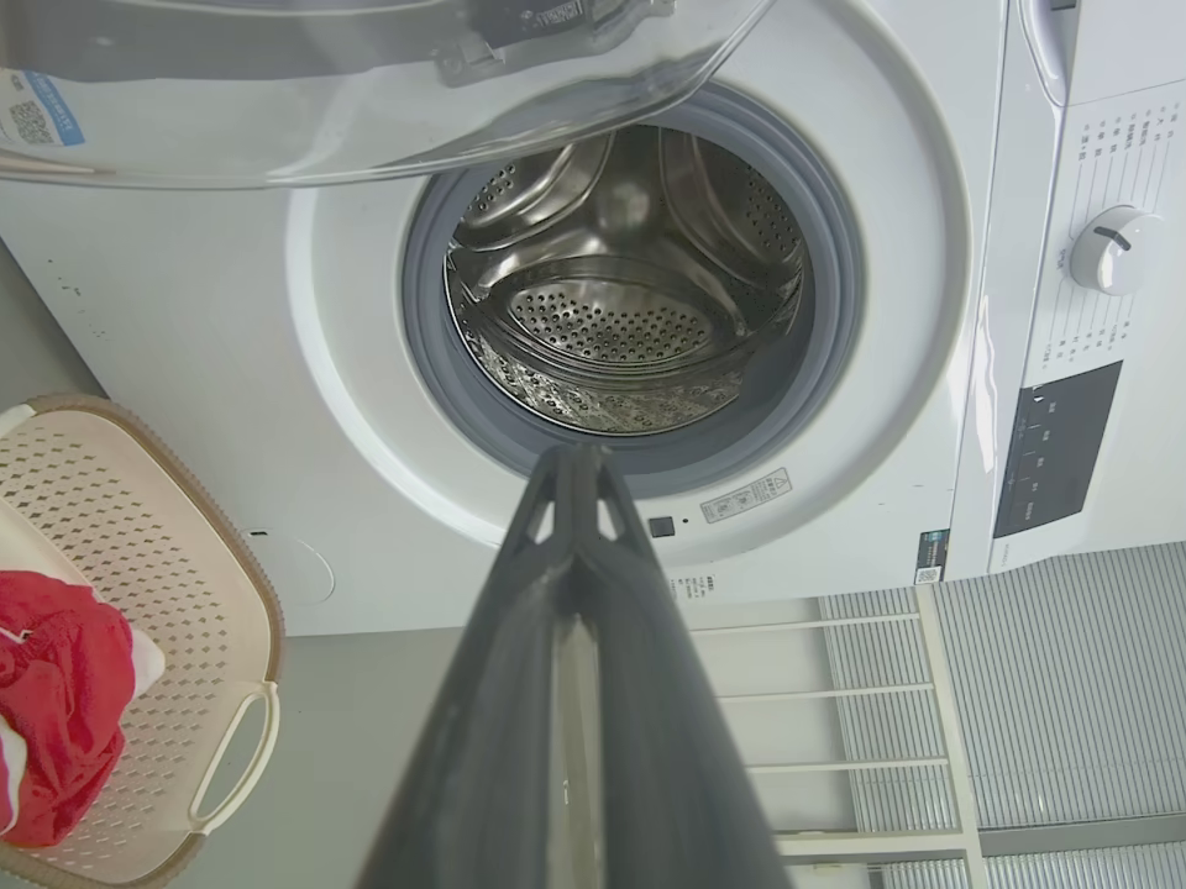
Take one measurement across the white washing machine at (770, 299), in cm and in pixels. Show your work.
True size ≈ 81.1 cm
Endpoints: (83, 356), (1143, 269)
Size in pixels = sqrt((1143 - 83)^2 + (356 - 269)^2) = 1064 px
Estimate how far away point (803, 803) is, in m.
1.72
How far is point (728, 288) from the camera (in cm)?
82.1
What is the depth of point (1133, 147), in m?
0.37
